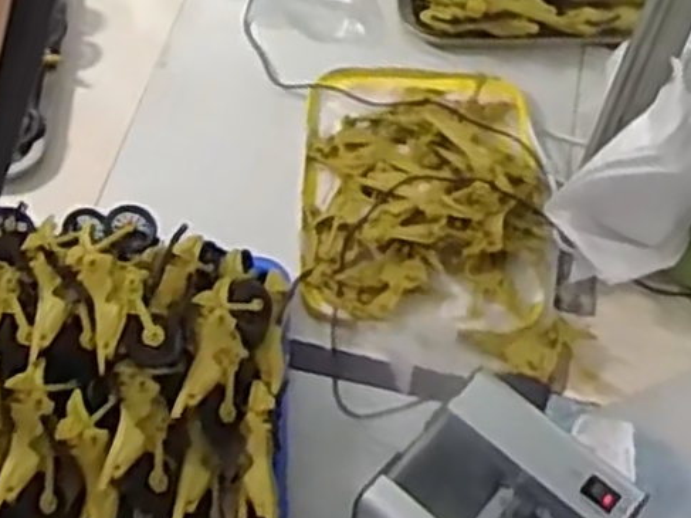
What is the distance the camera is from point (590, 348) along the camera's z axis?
84.1 centimetres

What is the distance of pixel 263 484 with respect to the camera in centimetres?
70.1

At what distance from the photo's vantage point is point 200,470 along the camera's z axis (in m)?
0.714

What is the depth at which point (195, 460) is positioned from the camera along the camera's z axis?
714mm

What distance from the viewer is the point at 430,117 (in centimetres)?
90.0

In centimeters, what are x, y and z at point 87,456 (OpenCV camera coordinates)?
(-16.9, 12.9, 67.8)

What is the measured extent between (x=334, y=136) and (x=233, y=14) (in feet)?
0.599

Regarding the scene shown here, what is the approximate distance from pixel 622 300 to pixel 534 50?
25.4cm

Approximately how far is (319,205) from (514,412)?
0.290 metres

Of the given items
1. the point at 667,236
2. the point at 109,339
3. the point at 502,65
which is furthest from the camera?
the point at 502,65

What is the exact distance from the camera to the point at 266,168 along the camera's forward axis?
900mm

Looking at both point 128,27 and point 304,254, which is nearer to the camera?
point 304,254

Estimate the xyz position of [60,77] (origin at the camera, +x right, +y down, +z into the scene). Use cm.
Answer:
(-25.9, -16.5, 92.5)

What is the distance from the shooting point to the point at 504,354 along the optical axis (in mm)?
822

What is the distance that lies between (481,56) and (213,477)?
487 millimetres

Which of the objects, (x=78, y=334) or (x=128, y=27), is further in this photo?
(x=128, y=27)

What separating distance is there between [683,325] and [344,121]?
0.333 meters

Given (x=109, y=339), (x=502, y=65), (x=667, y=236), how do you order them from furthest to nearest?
(x=502, y=65) > (x=667, y=236) > (x=109, y=339)

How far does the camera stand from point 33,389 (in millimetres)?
670

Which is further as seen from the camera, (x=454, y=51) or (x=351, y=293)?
(x=454, y=51)

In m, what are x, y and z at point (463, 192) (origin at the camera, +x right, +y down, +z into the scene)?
(0.094, -0.054, 0.844)

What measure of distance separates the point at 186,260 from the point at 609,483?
31.3 centimetres

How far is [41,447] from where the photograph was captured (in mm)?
670
